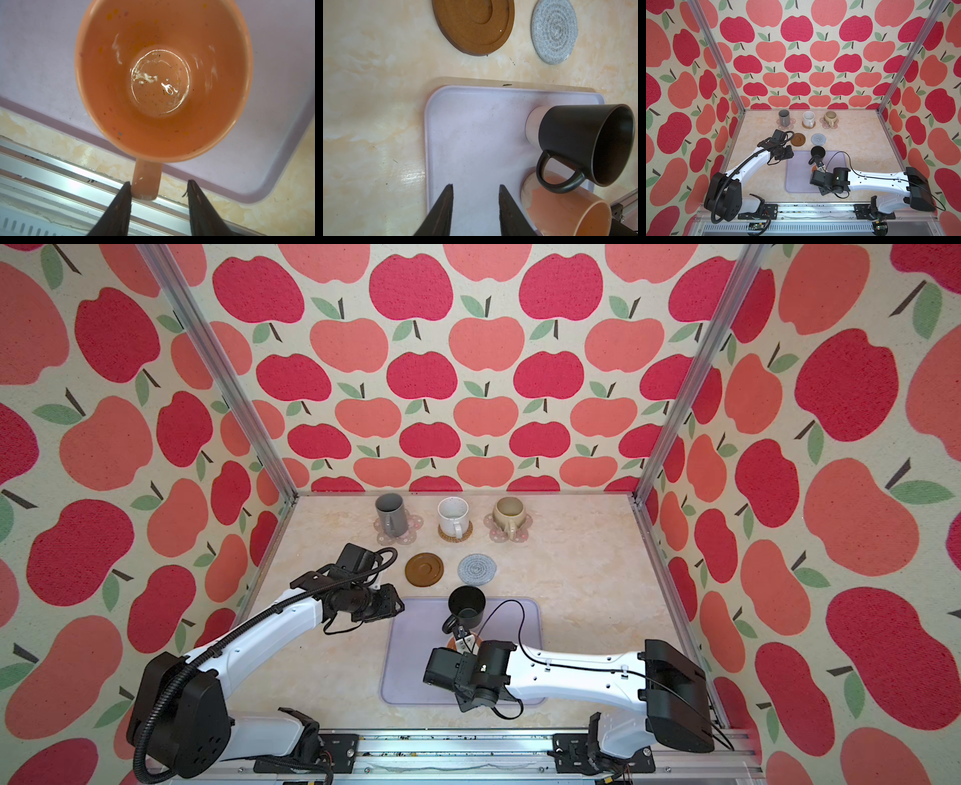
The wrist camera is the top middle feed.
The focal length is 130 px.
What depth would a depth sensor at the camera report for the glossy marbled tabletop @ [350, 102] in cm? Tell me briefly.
Somewhere near 13.0 centimetres.

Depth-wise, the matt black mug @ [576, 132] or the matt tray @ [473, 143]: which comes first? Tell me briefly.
Going with the matt black mug.

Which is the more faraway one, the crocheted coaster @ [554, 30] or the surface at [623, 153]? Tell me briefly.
I'd go with the crocheted coaster @ [554, 30].

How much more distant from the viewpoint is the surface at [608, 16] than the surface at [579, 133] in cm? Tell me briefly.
The surface at [608, 16] is 14.2 centimetres farther back.

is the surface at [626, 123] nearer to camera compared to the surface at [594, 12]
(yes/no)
Yes.

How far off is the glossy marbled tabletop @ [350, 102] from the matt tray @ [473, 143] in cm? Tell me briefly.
approx 14.6 centimetres

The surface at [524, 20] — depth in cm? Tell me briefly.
That's 20.4 centimetres.

